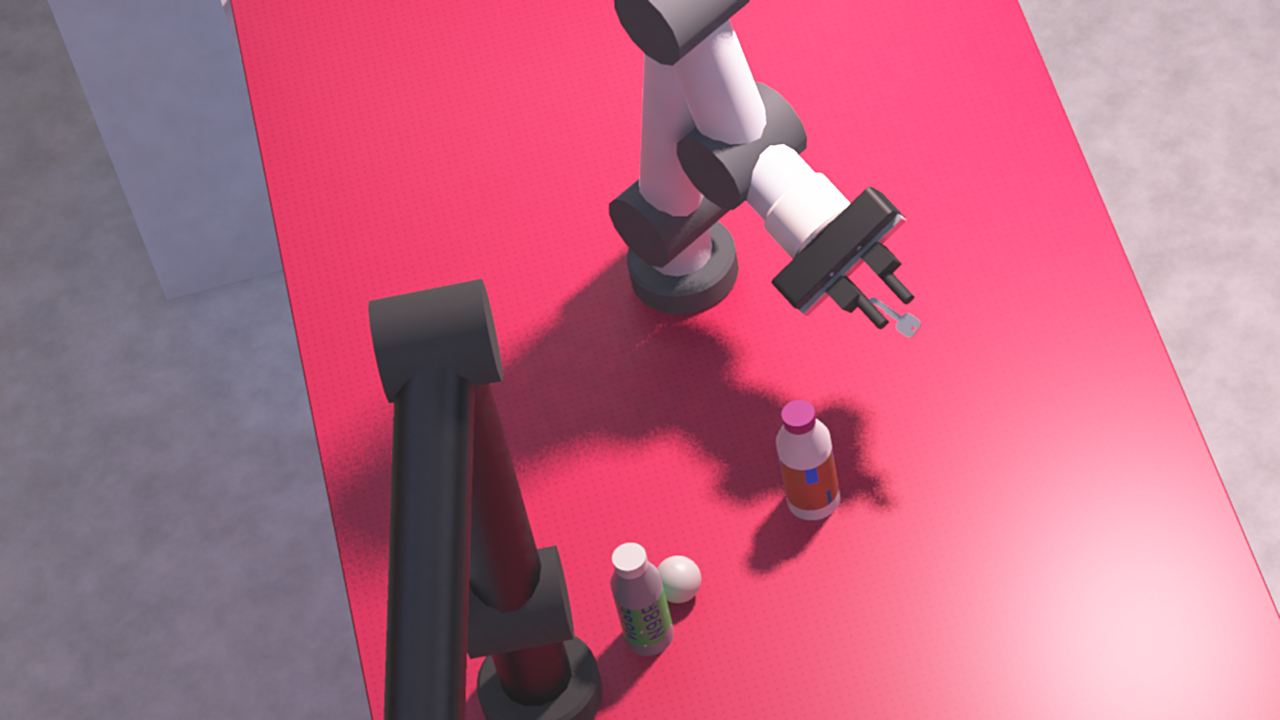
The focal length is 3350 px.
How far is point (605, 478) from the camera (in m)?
3.173
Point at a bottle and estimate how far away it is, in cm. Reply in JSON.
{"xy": [640, 601], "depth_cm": 297.2}
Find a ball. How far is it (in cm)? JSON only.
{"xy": [679, 578], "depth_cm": 303.8}
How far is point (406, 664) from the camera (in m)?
2.588
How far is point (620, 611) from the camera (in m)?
2.996
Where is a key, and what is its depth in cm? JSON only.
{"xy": [902, 320], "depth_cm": 302.5}
